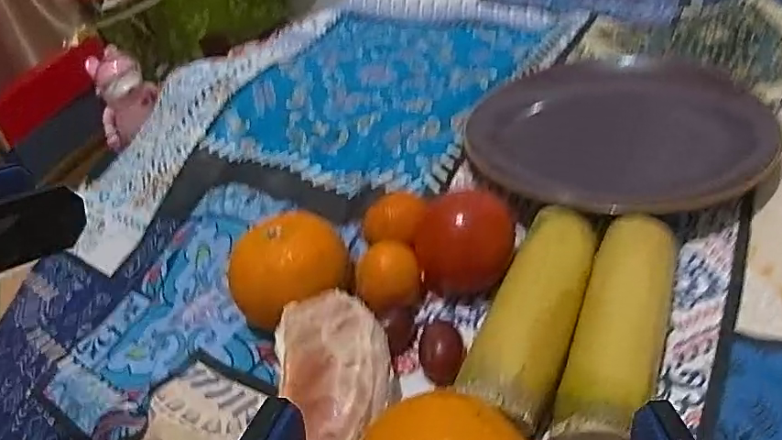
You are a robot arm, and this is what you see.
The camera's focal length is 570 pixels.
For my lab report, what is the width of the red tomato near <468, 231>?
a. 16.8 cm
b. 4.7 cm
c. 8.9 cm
b
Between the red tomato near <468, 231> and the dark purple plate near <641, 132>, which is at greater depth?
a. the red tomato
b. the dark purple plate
b
